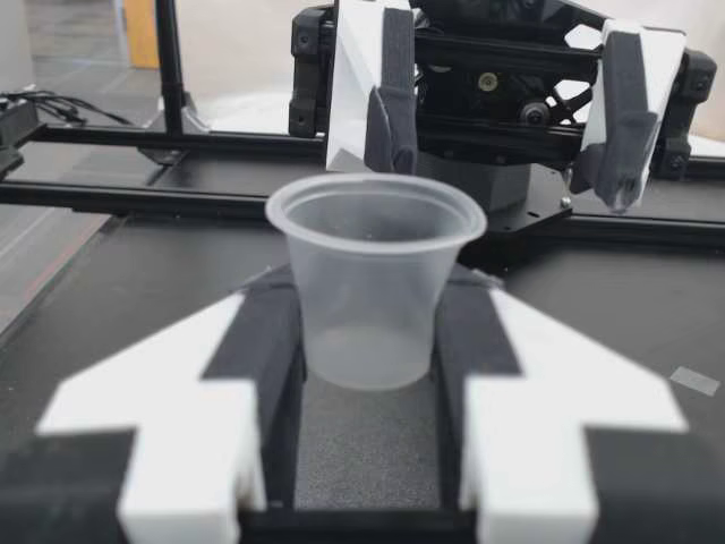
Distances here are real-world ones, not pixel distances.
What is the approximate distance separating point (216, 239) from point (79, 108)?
1.219ft

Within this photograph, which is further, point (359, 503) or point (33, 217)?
point (33, 217)

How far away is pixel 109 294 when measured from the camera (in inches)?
21.10

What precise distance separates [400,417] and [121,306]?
229mm

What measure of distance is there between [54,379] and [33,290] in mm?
138

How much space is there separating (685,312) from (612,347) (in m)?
0.087

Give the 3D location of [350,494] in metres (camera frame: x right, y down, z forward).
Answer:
(-0.004, 0.106, 0.361)

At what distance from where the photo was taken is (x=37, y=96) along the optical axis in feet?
2.681

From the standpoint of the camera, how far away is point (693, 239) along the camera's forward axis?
62.3cm

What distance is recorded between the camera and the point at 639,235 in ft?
2.056

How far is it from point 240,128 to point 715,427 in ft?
2.007

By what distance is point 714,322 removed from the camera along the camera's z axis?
1.702ft

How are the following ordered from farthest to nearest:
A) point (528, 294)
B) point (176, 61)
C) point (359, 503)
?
1. point (176, 61)
2. point (528, 294)
3. point (359, 503)

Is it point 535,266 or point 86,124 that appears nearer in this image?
point 535,266

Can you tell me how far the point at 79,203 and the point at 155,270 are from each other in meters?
0.163

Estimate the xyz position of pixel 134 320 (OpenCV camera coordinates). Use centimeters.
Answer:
(-15.7, 2.6, 50.4)

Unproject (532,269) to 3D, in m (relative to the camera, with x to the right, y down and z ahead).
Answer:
(0.141, -0.011, 0.585)

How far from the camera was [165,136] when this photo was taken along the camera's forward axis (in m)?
0.816

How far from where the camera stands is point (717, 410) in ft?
1.405

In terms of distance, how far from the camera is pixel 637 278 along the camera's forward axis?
576 mm

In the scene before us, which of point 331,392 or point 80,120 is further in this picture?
point 80,120

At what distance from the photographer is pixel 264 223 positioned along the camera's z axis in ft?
2.163

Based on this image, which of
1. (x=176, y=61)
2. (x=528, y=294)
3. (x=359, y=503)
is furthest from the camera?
(x=176, y=61)
